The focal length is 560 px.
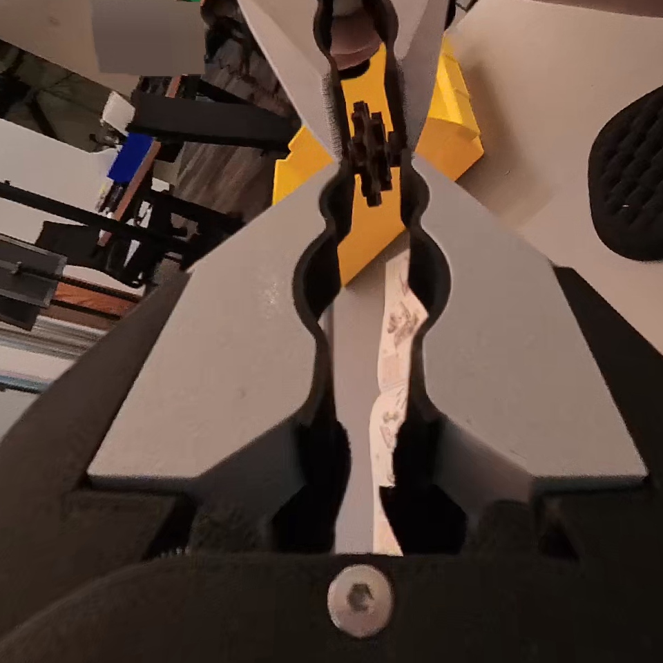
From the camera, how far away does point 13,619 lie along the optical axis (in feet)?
0.205

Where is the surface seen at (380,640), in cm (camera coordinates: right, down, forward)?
(0.5, 2.5, 5.5)

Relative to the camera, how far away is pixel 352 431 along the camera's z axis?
618 millimetres

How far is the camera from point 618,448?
6.9 cm

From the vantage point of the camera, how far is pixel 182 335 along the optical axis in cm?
8.7

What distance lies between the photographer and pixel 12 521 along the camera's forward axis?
7.0 cm

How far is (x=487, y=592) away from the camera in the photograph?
0.056 m

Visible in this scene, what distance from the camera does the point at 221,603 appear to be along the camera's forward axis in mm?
58

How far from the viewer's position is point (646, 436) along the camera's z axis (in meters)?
0.069

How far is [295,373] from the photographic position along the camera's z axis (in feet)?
0.264
